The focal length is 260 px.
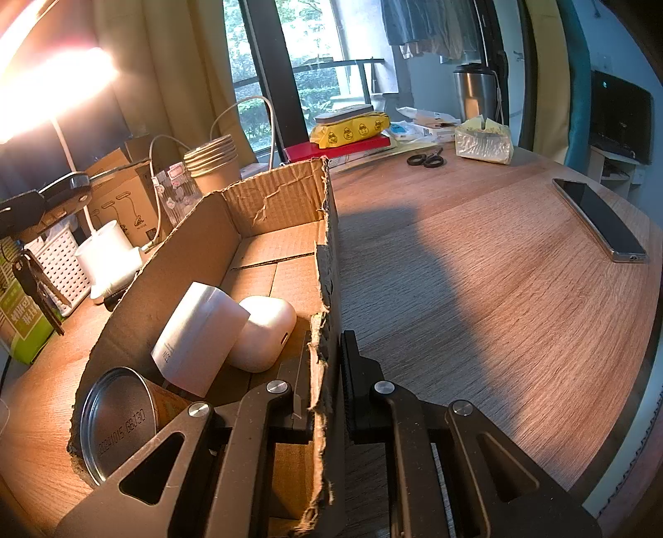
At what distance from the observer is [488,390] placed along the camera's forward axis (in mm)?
106

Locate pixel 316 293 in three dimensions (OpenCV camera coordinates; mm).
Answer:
(-8, 17, 188)

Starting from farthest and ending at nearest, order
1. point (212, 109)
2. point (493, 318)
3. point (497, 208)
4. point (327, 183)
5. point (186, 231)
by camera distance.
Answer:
point (212, 109)
point (497, 208)
point (186, 231)
point (327, 183)
point (493, 318)

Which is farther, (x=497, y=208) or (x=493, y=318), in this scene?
(x=497, y=208)

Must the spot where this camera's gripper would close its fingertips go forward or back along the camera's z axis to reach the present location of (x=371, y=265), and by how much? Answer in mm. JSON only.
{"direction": "forward", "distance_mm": 73}

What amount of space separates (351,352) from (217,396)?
0.320ft

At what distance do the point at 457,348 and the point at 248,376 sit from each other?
4.98 inches

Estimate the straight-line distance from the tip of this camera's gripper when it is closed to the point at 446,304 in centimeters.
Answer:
8.4

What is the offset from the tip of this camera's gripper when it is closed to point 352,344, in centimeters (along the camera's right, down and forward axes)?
(0.9, -0.6, -2.8)

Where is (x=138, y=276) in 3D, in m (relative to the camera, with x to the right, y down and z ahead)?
(-0.124, 0.004, 0.135)

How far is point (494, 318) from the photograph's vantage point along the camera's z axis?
138mm

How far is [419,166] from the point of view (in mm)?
351

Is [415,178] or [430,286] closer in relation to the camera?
[430,286]

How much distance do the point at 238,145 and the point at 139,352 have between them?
1.430 feet

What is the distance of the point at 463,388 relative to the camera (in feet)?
0.367

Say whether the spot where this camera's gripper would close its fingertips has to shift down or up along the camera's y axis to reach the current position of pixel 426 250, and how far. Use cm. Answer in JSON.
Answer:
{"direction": "up", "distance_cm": 5.3}

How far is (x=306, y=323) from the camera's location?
6.63 inches

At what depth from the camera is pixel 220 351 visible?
121mm

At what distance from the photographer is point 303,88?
1.831 meters

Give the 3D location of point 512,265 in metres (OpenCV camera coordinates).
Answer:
(0.148, -0.004, 0.165)

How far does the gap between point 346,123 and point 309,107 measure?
6.867 feet

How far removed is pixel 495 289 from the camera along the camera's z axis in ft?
0.507

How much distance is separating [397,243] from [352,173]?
7.84 inches

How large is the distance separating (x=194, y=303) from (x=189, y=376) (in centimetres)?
3.8

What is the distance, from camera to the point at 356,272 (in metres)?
0.199

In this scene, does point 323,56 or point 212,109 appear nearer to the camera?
point 212,109

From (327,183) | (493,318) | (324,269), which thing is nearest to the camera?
(324,269)
